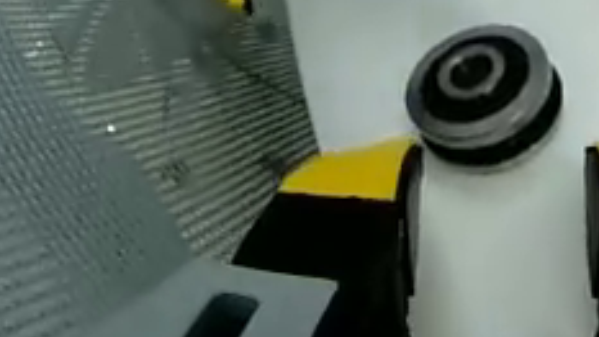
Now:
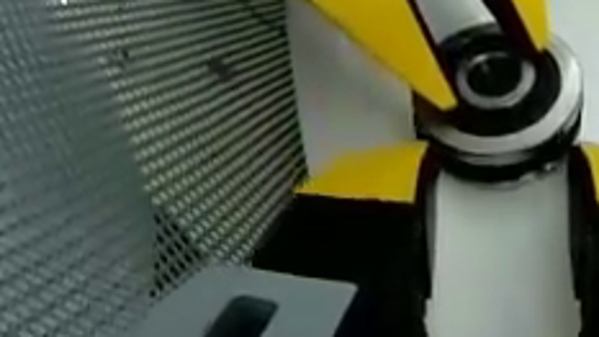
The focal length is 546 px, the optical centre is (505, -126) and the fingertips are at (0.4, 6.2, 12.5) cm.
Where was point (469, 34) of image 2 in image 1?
[450, 41]
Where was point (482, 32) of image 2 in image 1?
[461, 37]
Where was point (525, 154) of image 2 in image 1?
[504, 135]
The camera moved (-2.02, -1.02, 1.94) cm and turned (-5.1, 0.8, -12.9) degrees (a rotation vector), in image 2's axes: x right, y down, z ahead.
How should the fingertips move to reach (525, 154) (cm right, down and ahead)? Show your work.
Same point in image 1: (504, 135)
Lens distortion: too large to triangulate
Estimated depth ≈ 11.2 cm
Right of the camera ≈ 0.5 cm
Down from the camera ≈ 6.3 cm
From the fingertips = (right, down, depth) − fingertips = (0.5, 6.3, 11.2) − (0.4, 6.2, 12.5) = (0.1, 0.1, -1.3) cm
Between the fingers? yes
